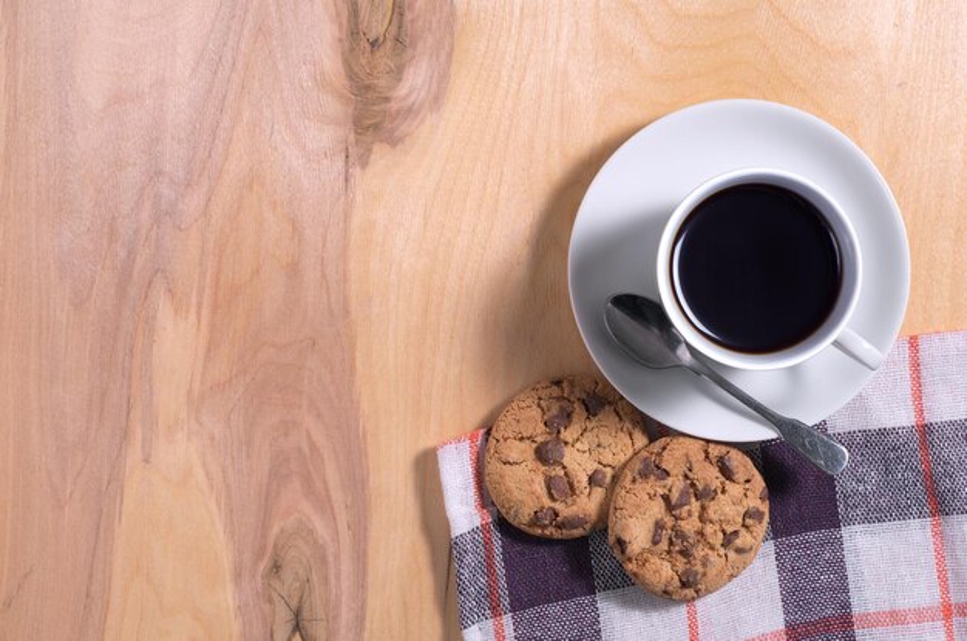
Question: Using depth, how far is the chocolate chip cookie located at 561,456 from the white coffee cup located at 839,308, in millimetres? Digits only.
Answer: 140

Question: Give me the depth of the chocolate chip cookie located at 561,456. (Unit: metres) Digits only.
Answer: 0.746

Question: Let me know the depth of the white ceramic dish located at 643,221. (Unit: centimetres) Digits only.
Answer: 71.6

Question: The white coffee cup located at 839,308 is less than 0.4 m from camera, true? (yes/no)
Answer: no

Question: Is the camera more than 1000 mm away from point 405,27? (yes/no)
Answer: no

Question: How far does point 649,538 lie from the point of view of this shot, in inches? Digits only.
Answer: 29.2

